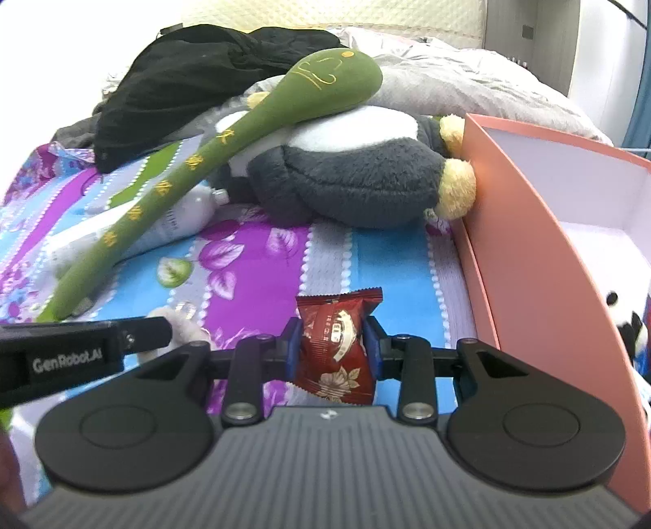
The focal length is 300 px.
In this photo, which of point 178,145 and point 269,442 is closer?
point 269,442

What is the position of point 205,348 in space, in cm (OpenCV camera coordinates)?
(-3.9, 3.0, 8.4)

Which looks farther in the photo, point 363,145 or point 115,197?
point 115,197

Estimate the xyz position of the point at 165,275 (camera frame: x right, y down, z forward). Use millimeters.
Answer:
(-158, 23, 258)

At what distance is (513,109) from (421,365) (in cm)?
60.2

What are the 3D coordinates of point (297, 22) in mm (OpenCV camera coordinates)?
(-188, -1286, 1337)

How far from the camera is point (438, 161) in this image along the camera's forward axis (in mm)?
225

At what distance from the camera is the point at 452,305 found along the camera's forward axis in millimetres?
225

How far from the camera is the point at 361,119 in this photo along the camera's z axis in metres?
0.26

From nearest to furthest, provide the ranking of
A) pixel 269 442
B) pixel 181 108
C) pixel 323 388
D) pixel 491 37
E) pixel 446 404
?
pixel 269 442 < pixel 323 388 < pixel 446 404 < pixel 181 108 < pixel 491 37

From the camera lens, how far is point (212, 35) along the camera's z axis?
0.46 meters

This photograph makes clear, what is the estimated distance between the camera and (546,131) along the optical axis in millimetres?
241

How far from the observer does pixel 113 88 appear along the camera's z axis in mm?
1213

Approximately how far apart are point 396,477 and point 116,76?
6.459ft

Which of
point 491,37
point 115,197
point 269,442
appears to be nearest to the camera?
point 269,442

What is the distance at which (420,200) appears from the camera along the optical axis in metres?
0.22

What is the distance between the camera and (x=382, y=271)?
0.26 metres

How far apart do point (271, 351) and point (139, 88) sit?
53.9 cm

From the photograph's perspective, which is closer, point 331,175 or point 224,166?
point 331,175

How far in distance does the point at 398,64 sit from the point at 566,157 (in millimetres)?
533

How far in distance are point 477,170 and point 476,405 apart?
0.22 m

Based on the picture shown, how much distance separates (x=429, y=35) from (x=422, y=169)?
1.71 metres

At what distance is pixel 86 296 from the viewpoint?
0.748 ft
